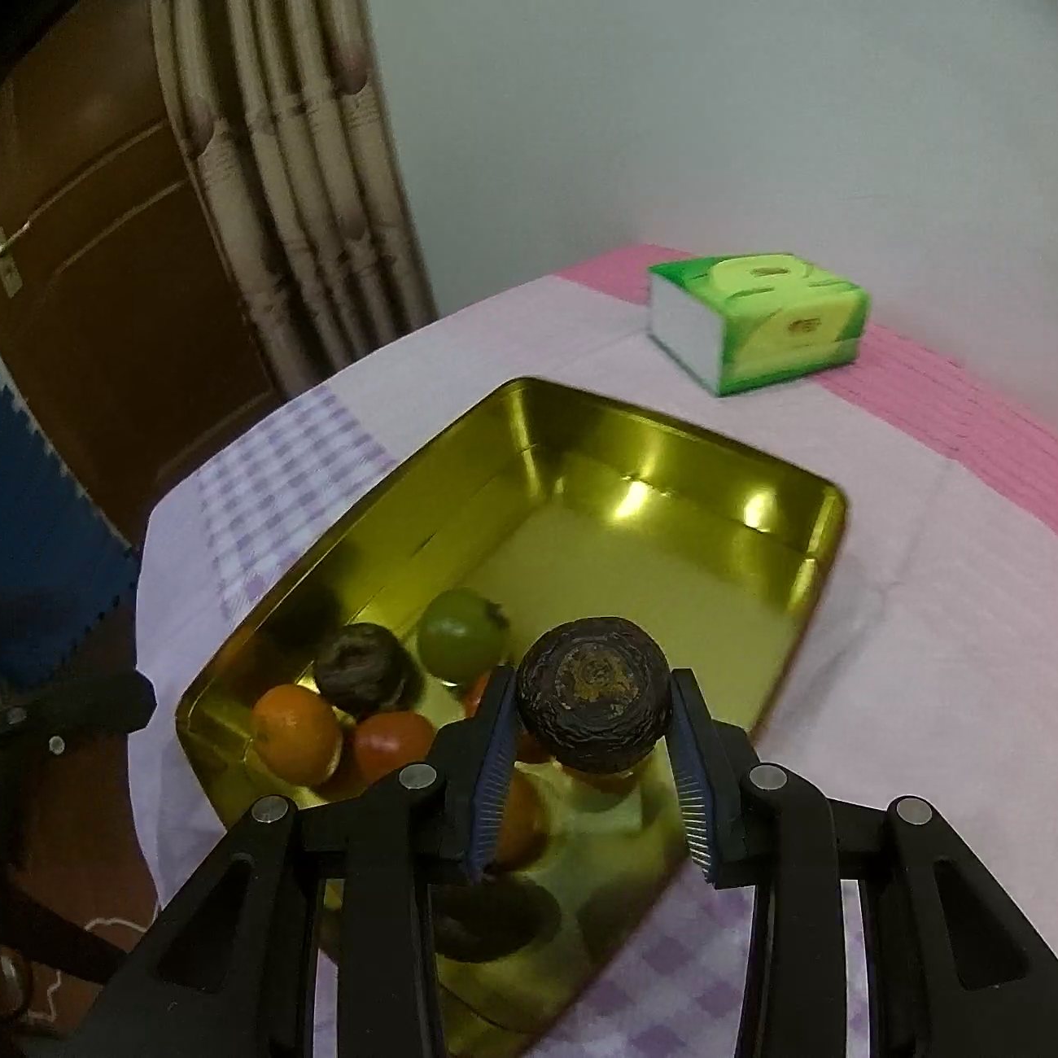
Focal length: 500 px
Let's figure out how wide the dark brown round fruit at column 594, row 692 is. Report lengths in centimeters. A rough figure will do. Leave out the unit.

3

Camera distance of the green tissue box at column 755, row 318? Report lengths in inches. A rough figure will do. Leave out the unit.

10

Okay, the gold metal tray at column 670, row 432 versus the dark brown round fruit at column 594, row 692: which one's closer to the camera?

dark brown round fruit

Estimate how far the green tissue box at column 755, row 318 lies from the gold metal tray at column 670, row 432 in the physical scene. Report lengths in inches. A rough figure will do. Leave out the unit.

5

